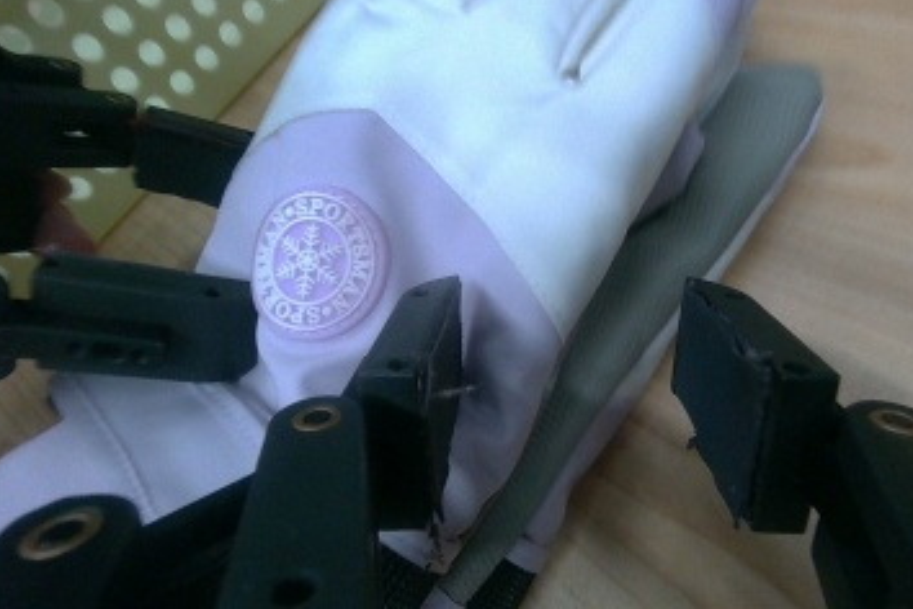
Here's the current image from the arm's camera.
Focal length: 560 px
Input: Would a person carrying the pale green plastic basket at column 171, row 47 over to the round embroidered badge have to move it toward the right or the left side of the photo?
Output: right
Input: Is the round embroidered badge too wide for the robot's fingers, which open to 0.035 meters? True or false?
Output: false
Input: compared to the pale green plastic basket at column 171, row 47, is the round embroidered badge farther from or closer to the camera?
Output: closer
